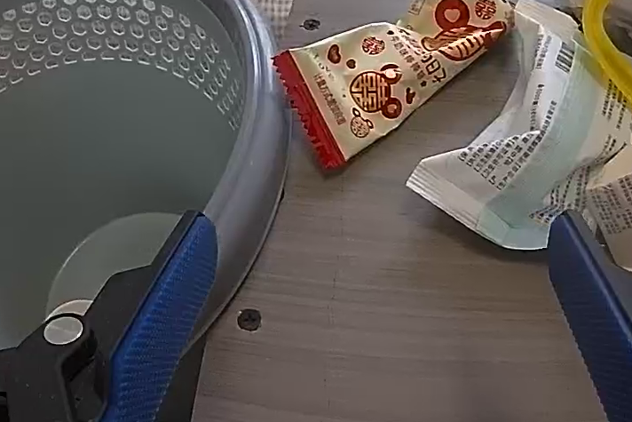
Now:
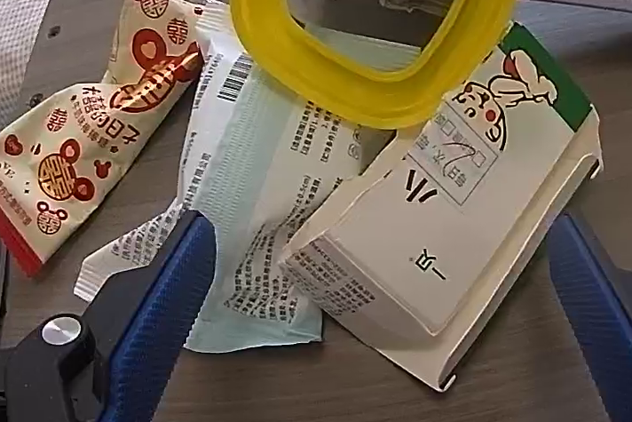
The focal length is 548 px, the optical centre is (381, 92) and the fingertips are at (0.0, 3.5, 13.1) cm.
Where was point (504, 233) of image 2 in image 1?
out of view
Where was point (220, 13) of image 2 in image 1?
[533, 6]
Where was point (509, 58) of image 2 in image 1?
out of view
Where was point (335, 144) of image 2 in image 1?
[623, 119]
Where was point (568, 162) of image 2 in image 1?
out of view
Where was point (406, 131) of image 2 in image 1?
out of view
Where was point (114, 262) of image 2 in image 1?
[458, 167]
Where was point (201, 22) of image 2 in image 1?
[520, 8]
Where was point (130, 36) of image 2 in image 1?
out of view
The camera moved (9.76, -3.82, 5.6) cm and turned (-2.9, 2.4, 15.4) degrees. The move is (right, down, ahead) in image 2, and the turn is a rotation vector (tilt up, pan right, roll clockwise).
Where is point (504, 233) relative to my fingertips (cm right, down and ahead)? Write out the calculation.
Match in image 1: out of view, so can't triangulate
Estimated depth ≈ 13.0 cm
Right of the camera ≈ 3.0 cm
Down from the camera ≈ 3.5 cm
Offset = (right, down, depth) − fingertips = (3.0, 3.5, 13.0) − (0.0, 3.5, 13.1) = (3.0, 0.0, -0.1) cm
Is that point where the fingertips would close? maybe
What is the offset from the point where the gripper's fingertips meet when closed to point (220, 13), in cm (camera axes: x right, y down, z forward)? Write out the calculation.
Match in image 1: (533, 6)
Lens distortion: small
Corrected for the turn = (533, 6) rotated by (2.9, -2.4, -15.4) degrees = (478, -56)
Parallax in x = 478 − 220 = 258 px
Pixels from centre = 478 − 381 = 97 px
Depth = (focal length × move right − pixels from centre × move ahead) / parallax = (548 × 9.76 − 97 × 5.6) / 258 = (5348.48 − 543.2) / 258 = 4805.28 / 258 = 18.6 cm
Right of the camera ≈ -5.7 cm
Down from the camera ≈ -2.8 cm
Offset = (right, down, depth) − fingertips = (-5.7, -2.8, 18.6) − (0.0, 3.5, 13.1) = (-5.7, -6.3, 5.5) cm
Is that point where the fingertips would close? no
